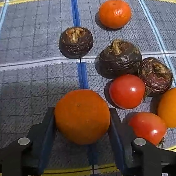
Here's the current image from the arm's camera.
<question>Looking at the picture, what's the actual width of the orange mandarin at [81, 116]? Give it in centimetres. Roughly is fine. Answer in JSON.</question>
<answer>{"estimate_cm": 4}</answer>
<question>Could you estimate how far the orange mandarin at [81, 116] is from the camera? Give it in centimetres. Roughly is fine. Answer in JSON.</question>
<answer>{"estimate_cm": 10}</answer>
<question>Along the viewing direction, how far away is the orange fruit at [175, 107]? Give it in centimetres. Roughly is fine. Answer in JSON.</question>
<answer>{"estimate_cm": 11}</answer>
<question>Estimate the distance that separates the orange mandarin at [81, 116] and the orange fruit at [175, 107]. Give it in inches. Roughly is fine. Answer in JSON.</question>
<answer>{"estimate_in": 3}</answer>
